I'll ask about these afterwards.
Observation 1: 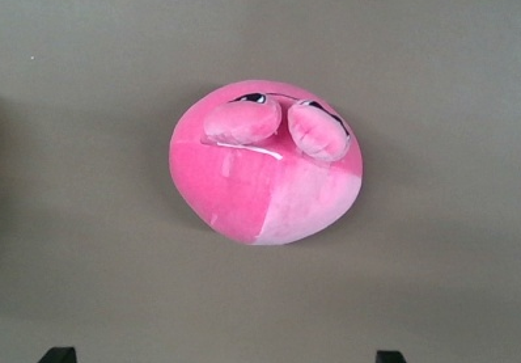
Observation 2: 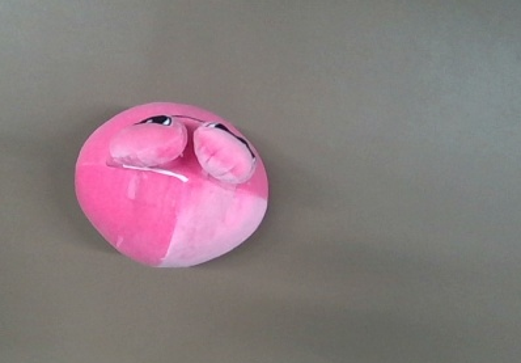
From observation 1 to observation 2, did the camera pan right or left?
right
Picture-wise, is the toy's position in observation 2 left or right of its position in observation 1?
left
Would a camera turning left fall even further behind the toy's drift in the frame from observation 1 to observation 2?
no
